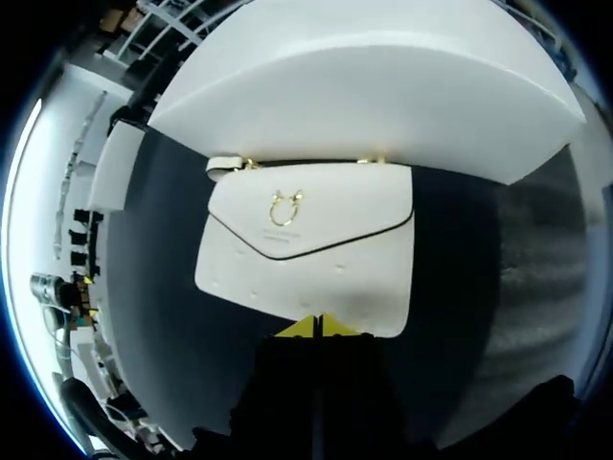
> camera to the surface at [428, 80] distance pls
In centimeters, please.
7.8cm
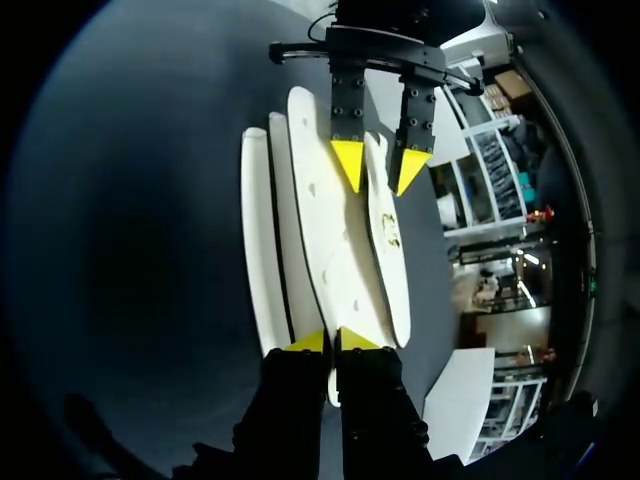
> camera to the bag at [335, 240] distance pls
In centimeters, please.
12.3cm
